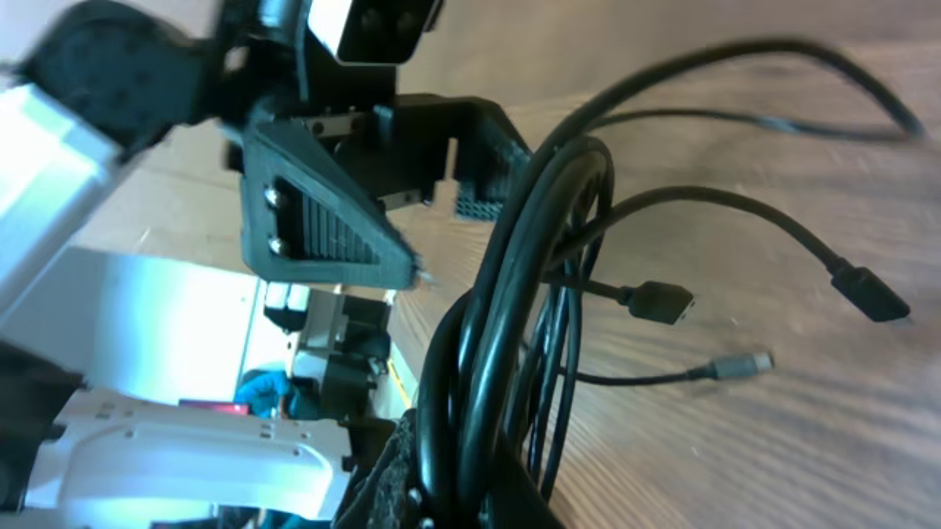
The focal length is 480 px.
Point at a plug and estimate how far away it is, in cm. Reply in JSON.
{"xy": [857, 284], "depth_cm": 22.5}
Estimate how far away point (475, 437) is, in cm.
6.7
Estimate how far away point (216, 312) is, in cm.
377.0
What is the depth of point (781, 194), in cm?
26.9
